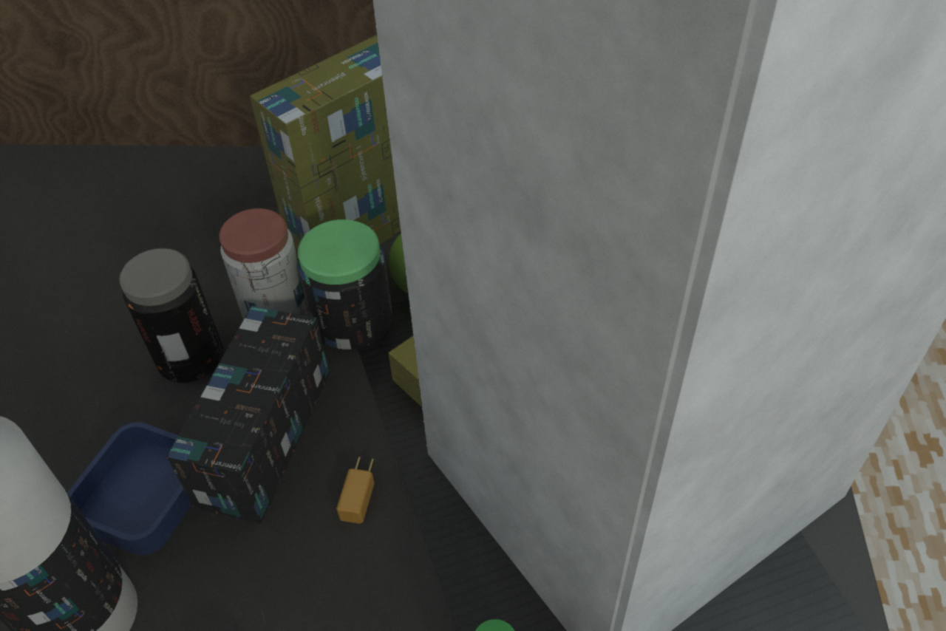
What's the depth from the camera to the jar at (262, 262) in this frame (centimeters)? 85.0 cm
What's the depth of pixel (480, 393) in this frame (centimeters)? 64.4 cm
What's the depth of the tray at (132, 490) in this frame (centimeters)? 82.8 cm
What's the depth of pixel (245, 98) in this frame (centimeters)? 111.1 cm
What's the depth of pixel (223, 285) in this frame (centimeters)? 100.2 cm
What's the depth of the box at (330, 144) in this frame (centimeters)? 89.6 cm
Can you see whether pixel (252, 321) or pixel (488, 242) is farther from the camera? pixel (252, 321)
